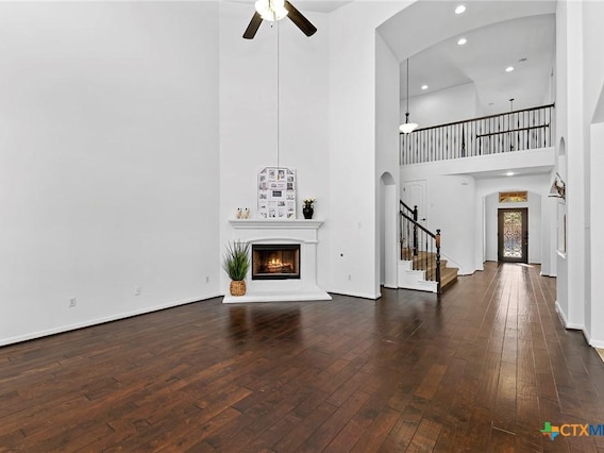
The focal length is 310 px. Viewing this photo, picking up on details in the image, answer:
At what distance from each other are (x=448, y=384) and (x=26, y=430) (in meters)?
3.12

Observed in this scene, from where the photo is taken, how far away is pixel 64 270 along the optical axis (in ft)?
12.5

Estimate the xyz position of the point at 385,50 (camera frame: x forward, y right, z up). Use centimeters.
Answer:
(626, 167, 356)

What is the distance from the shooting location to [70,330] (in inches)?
152

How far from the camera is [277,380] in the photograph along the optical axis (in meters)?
2.65

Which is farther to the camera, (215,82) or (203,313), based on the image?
(215,82)

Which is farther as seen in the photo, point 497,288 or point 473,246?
point 473,246

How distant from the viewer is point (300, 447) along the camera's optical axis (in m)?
1.84

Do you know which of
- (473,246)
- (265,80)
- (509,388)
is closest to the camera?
(509,388)

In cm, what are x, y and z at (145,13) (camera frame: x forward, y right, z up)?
(470, -246, 333)

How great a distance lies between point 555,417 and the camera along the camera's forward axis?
7.20 ft

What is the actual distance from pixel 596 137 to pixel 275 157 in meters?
4.59

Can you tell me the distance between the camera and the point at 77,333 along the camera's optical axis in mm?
3777

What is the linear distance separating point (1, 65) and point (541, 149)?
1002 centimetres

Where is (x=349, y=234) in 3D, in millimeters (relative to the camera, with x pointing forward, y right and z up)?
(6006, 908, -153)

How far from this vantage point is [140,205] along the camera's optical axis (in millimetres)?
4631

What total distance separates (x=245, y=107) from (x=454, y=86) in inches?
300

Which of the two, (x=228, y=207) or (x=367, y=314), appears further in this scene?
(x=228, y=207)

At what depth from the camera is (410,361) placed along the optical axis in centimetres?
307

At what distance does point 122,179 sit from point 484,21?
22.9 feet

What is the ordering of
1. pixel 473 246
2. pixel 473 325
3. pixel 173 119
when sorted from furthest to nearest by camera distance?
pixel 473 246 > pixel 173 119 > pixel 473 325

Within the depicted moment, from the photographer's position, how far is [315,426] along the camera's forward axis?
2.03 meters

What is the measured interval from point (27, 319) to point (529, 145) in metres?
11.2
